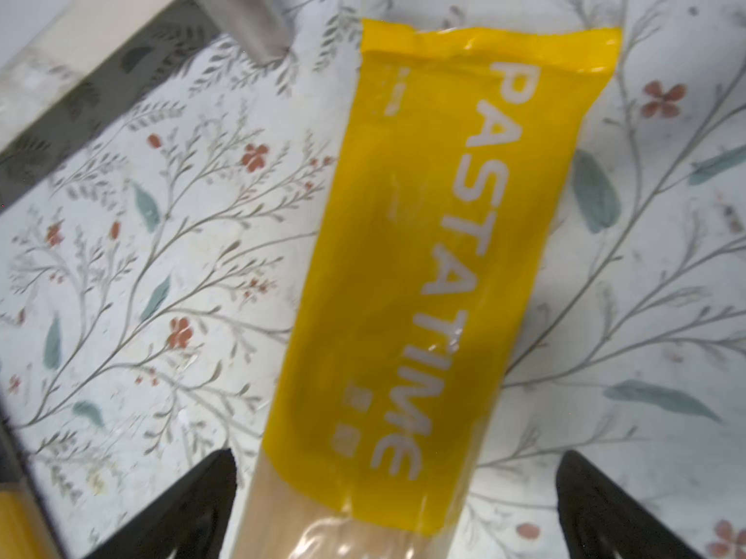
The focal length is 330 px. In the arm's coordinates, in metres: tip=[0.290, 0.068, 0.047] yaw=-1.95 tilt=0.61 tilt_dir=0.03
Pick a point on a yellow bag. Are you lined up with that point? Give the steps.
Yellow bag: at (472, 101)
Going straight down, the gripper lands at: (399, 457)
Offset right in the image ≈ 0.025 m
Offset up in the image ≈ 0.107 m
Image right, in the arm's axes = (cos(yaw), sin(yaw)) = (cos(-1.95), sin(-1.95)) = (-0.370, -0.929)
Image up, in the arm's axes = (-sin(yaw), cos(yaw)) = (0.929, -0.370)
Move = offset right × image right + offset up × image up = 0.025 × (-0.370, -0.929) + 0.107 × (0.929, -0.370) = (0.090, -0.063) m
Goal = tip + move = (0.290, 0.068) + (0.090, -0.063) = (0.380, 0.005) m
Length of the move = √(0.090² + (-0.063)²) = 0.110 m
Lined up (within 0.02 m)? 0.110 ≥ 0.02, so no
